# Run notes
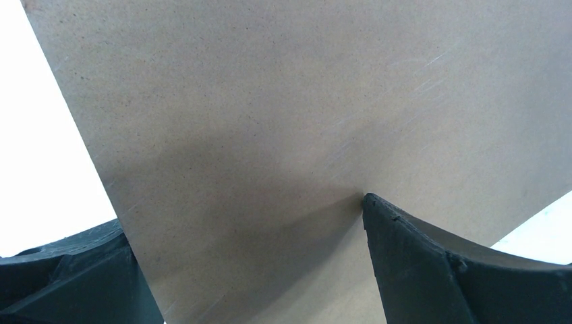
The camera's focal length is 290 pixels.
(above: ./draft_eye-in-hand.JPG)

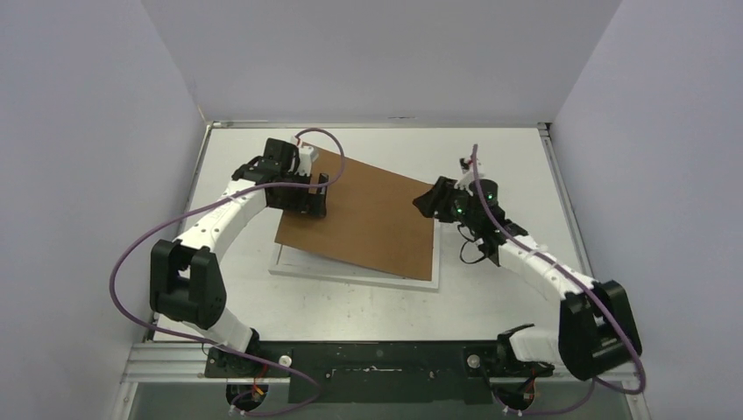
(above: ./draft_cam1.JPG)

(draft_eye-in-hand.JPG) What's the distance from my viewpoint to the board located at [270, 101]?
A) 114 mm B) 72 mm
A)

